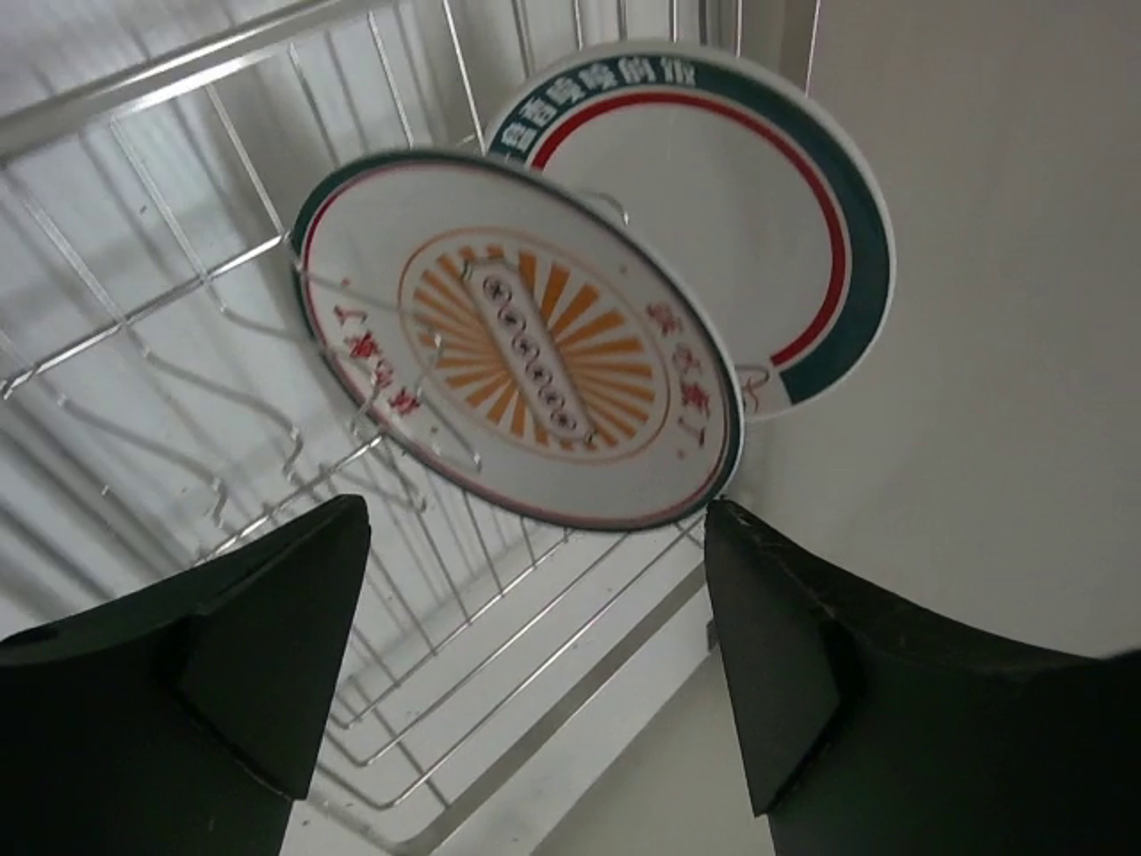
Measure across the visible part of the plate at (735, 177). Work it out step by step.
Real size ~ 15.7 cm
Edges: (580, 54), (868, 348)
Apparent size = sqrt((868 - 580)**2 + (348 - 54)**2) = 412 px
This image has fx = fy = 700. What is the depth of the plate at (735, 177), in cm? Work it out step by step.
Distance = focal length * real size / apparent size = 700 * 15.7 / 412 = 26.7 cm
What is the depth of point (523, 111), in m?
0.272
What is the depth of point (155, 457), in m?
0.289
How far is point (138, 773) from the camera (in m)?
0.071
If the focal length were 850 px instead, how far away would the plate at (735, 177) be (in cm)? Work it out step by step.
Distance = focal length * real size / apparent size = 850 * 15.7 / 412 = 32.4 cm
